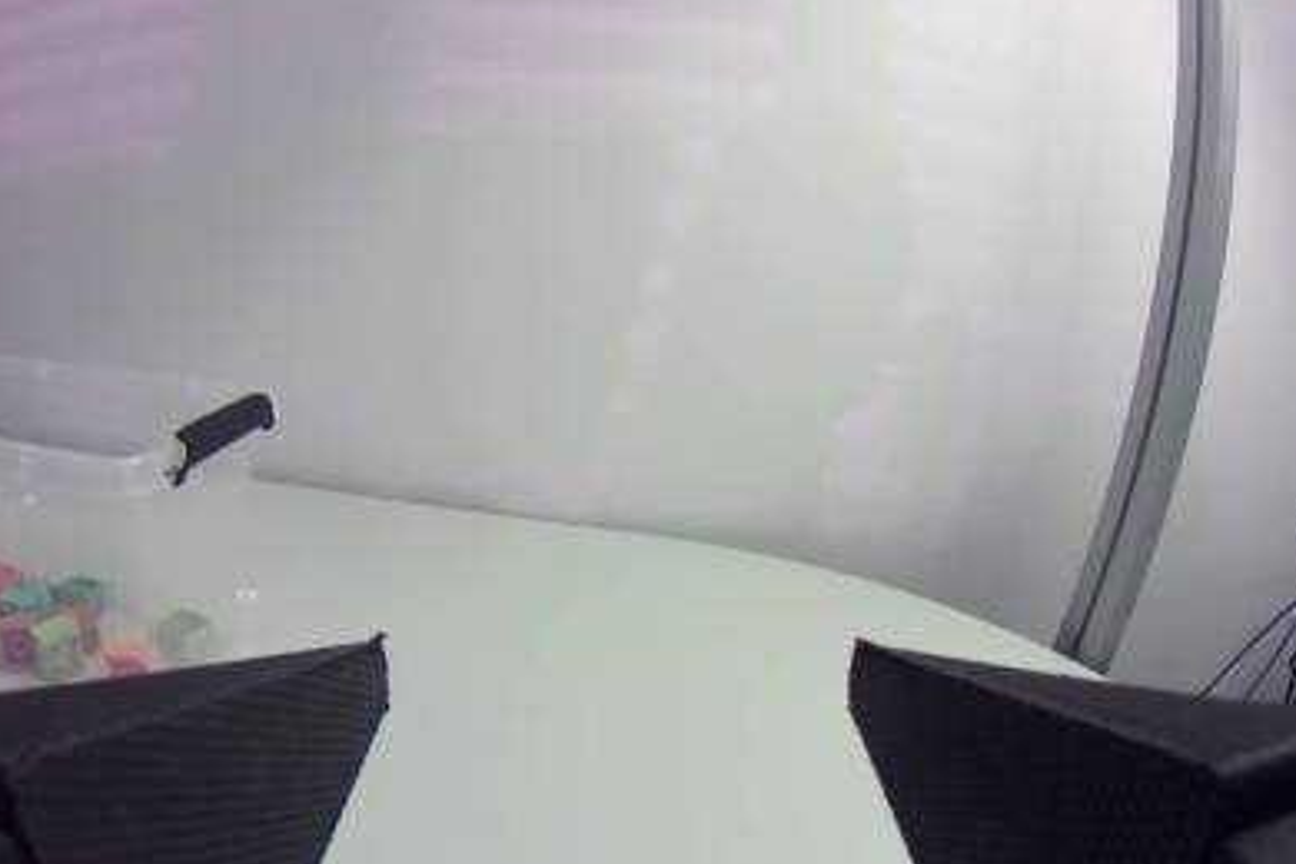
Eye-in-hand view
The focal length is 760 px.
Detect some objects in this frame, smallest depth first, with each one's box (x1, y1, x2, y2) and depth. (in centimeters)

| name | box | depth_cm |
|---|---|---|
| small colored cube | [30, 615, 83, 681] | 32.1 |
| small colored cube | [103, 641, 156, 678] | 32.5 |
| small colored cube | [156, 608, 216, 665] | 38.4 |

